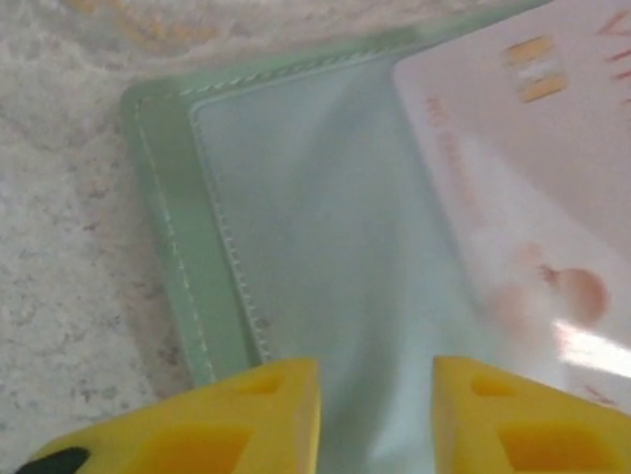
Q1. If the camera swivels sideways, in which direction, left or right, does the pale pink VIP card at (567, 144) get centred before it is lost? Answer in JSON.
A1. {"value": "right"}

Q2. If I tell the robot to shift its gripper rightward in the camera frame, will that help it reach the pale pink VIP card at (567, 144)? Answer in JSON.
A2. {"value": "yes"}

